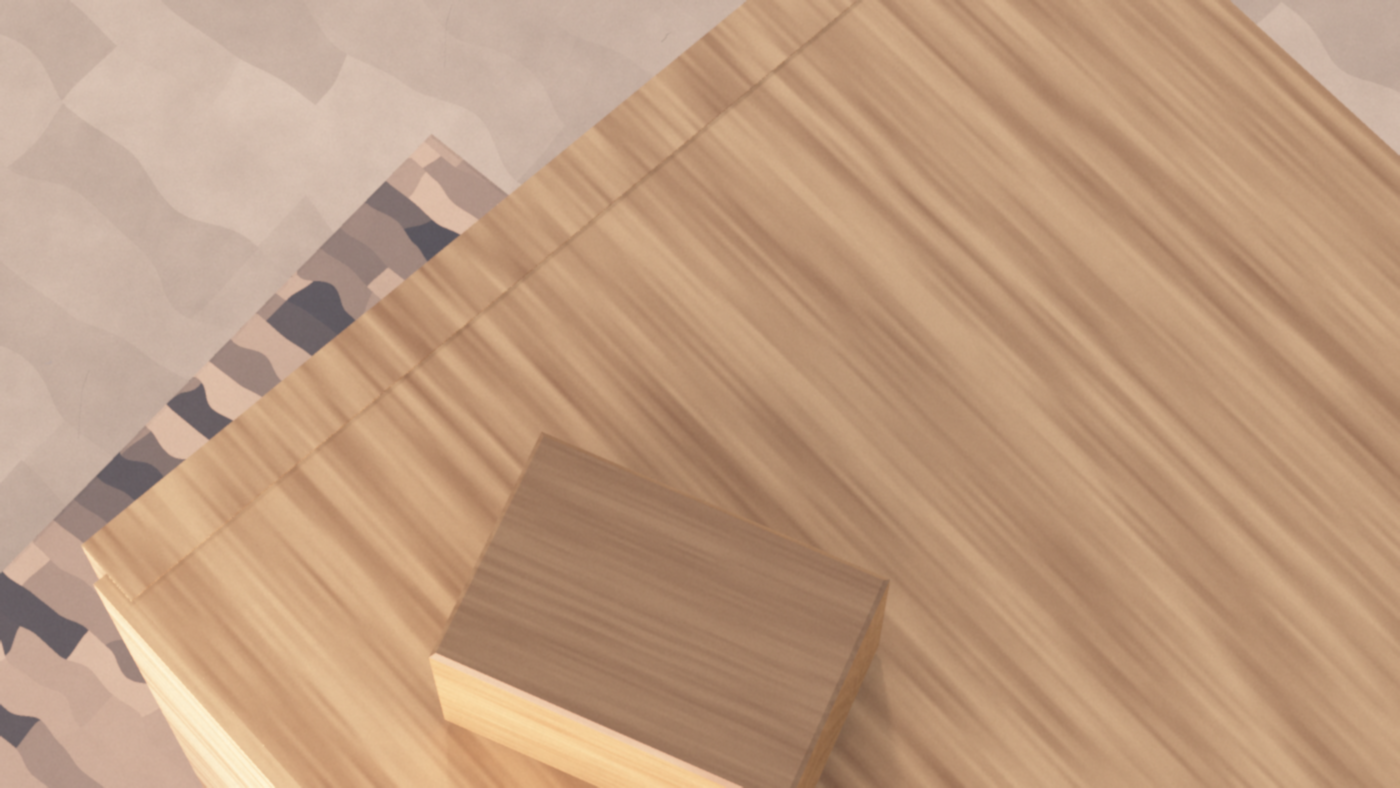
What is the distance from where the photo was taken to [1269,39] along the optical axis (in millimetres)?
754

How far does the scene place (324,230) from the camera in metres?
2.240

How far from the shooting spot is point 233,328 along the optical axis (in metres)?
2.214

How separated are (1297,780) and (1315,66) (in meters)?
1.649

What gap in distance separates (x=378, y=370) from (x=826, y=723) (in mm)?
137

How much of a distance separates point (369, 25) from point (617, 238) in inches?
62.55

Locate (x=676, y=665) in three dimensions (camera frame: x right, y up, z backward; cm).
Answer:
(-0.5, -5.3, -65.2)

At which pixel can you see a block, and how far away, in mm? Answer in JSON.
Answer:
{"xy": [654, 634], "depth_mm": 654}

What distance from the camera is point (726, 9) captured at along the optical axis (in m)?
2.300

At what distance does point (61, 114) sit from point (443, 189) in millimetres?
951

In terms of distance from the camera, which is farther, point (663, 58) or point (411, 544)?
point (663, 58)

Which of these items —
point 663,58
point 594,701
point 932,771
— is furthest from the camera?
point 663,58

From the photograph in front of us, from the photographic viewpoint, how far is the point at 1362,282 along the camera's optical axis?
0.732 metres

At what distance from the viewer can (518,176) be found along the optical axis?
88.76 inches

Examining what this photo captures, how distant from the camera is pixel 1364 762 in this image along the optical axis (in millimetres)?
693

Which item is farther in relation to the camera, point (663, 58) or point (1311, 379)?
point (663, 58)

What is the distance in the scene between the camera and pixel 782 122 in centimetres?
74.6

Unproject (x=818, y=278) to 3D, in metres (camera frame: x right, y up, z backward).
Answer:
(0.026, 0.025, -0.732)
